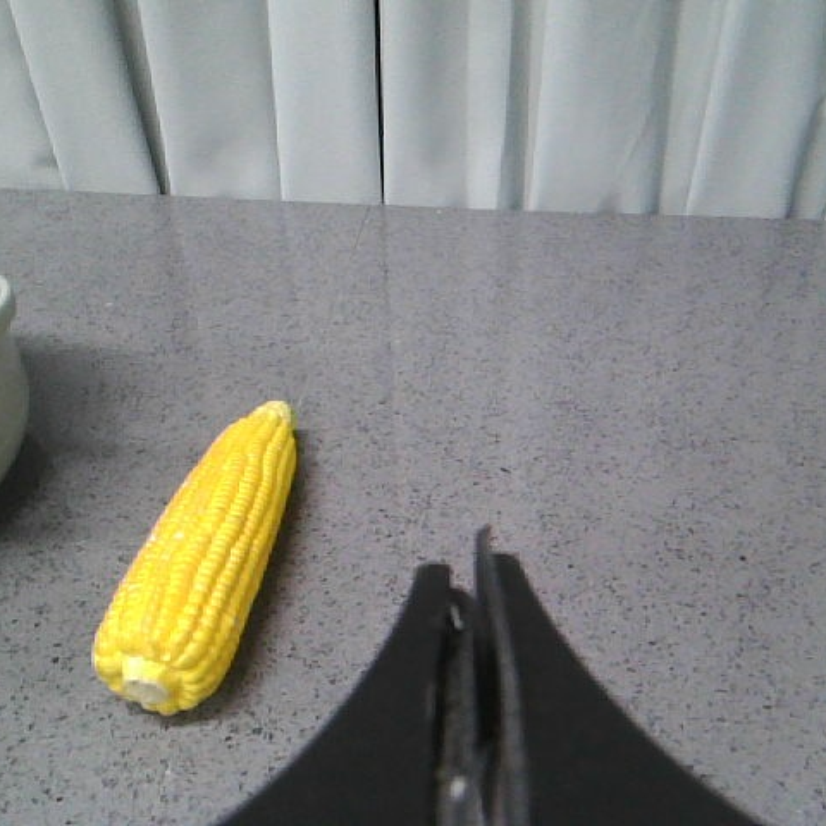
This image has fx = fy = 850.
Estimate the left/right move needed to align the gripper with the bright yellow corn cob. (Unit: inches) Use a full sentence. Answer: Centering the tool tip on the bright yellow corn cob calls for a sideways translation of 4.2 inches to the left.
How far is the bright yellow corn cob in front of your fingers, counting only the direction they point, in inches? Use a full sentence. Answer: Looking down the gripper's axis, the fingertips are behind the bright yellow corn cob by 6.6 inches.
